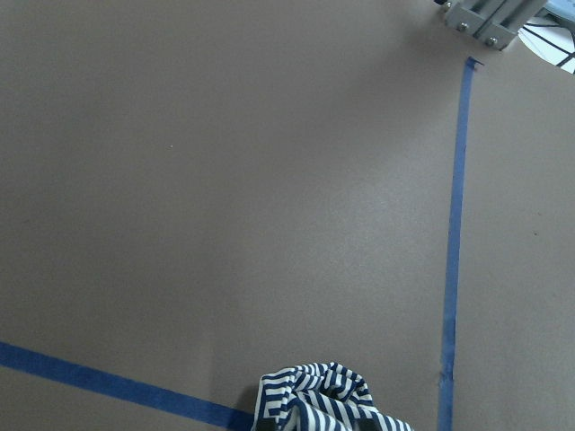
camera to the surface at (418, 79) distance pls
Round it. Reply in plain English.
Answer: 0.36 m from the camera.
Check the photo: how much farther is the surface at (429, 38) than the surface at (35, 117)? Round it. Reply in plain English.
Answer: By about 0.13 m.
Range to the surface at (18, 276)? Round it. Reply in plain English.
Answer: 0.22 m.
